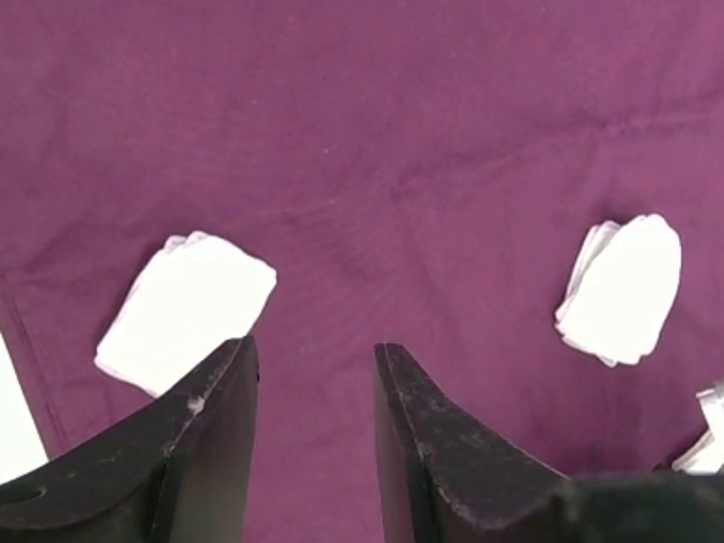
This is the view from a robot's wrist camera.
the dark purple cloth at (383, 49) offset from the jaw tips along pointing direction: 0.211 metres
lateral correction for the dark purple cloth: right by 0.026 metres
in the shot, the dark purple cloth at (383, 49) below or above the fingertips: above
